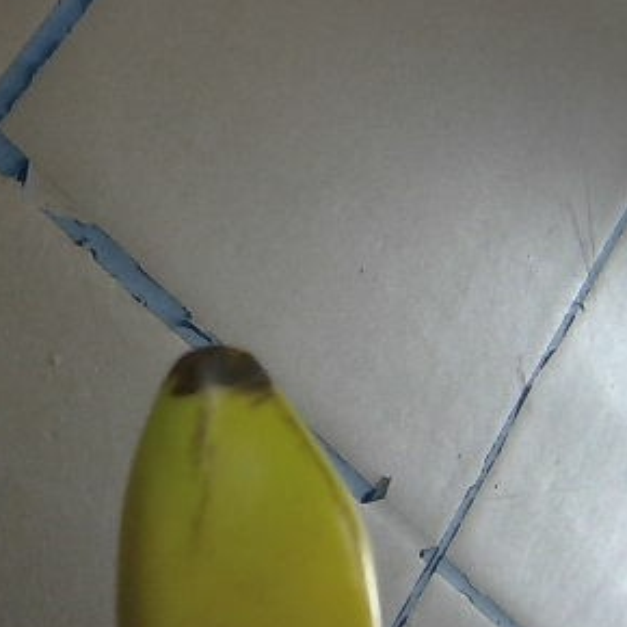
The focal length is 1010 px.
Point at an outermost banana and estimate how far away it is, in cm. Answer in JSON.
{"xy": [247, 604], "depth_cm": 15.6}
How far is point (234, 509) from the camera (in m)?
0.163
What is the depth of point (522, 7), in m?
0.497
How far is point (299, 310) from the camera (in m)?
0.436
